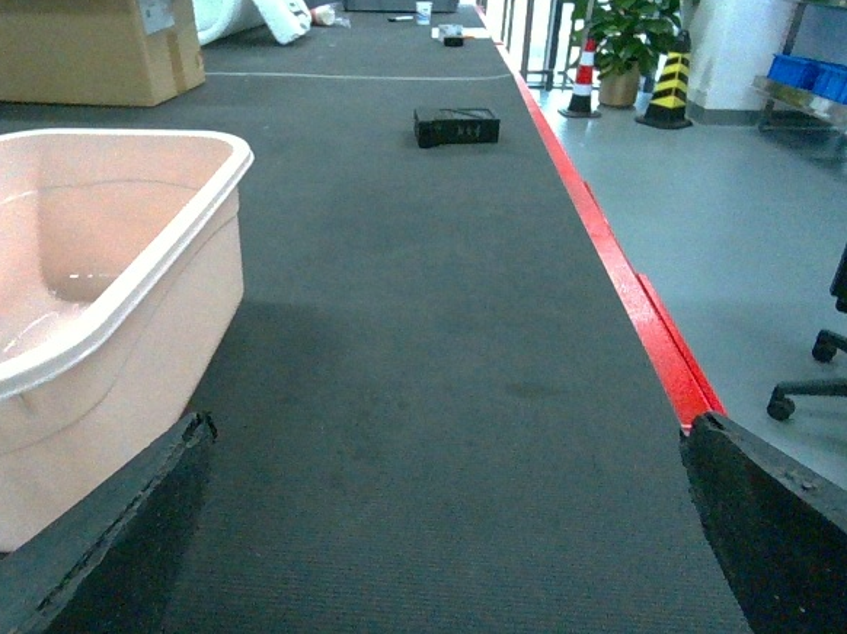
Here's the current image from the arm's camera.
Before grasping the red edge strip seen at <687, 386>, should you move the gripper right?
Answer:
yep
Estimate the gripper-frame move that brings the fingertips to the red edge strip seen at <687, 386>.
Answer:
0.214 meters right, 0.211 meters down and 0.278 meters forward
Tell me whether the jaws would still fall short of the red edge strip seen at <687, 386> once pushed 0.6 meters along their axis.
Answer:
nope
